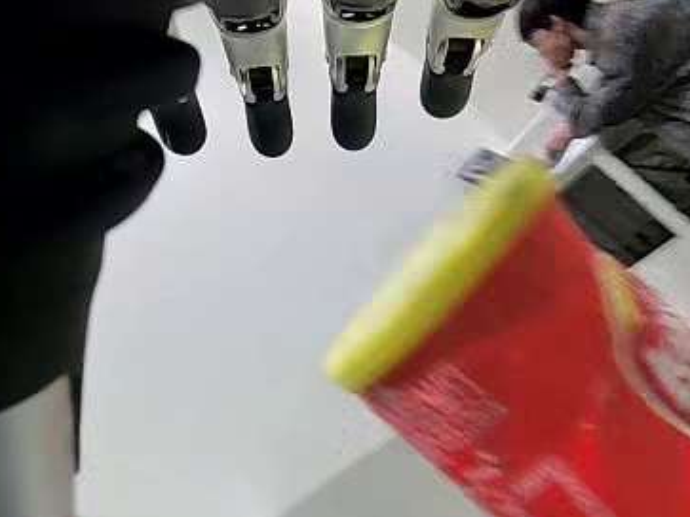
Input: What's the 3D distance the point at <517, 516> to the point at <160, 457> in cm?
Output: 92.3
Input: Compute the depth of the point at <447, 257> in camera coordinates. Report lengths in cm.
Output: 9.7
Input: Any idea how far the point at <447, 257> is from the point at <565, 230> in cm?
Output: 2.1
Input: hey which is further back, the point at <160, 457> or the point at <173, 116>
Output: point at <160, 457>
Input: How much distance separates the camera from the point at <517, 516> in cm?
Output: 10.8
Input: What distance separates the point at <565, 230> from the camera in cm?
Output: 10.1
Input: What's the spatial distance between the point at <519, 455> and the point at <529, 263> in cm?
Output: 3.2
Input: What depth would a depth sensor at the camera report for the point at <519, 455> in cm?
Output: 10.1
